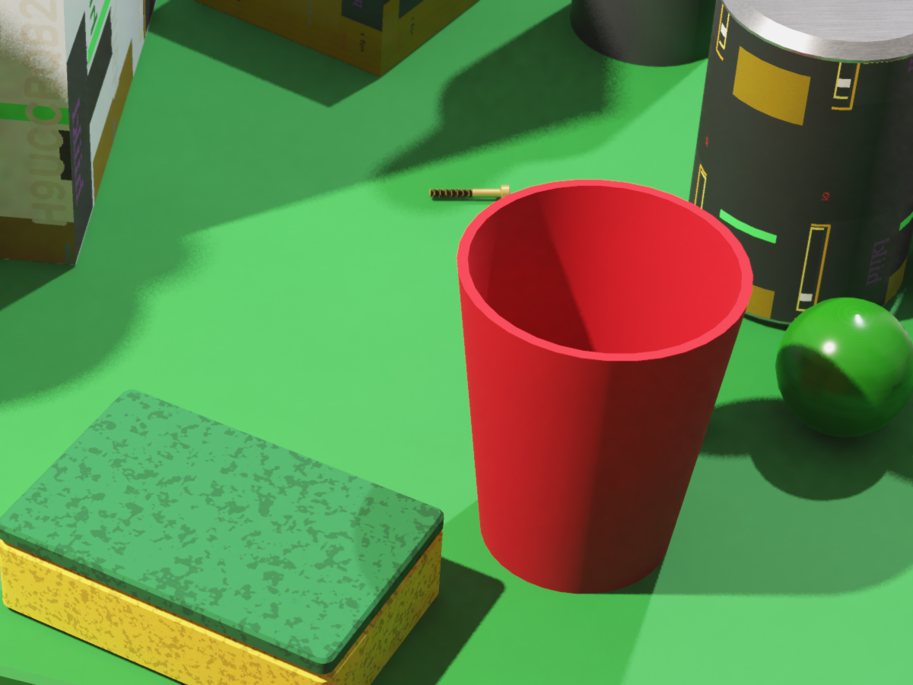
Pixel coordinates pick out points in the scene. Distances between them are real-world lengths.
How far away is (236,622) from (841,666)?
6.79 inches

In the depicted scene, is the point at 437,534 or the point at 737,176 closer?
the point at 437,534

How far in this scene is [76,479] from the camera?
2.377 ft

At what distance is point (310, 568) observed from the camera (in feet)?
2.305

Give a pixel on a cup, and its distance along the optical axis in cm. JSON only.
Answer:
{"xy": [584, 417], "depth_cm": 69.3}

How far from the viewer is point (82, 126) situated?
0.841m

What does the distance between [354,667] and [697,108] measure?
1.057 feet

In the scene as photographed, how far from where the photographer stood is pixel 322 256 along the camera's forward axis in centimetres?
86.3

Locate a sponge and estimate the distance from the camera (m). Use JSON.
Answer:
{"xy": [218, 553], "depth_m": 0.705}

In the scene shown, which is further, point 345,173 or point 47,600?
point 345,173

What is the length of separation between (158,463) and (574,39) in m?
0.312

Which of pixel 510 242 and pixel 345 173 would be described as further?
pixel 345 173

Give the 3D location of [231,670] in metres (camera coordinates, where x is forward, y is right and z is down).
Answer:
(0.696, -0.060, 0.088)

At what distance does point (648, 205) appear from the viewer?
2.417ft

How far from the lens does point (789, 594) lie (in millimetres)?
751

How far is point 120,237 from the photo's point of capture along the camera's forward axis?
0.865 metres

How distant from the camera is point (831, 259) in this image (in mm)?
825

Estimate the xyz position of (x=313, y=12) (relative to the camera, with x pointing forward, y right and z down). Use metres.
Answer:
(0.948, -0.052, -0.120)

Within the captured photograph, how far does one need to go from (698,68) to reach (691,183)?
123mm
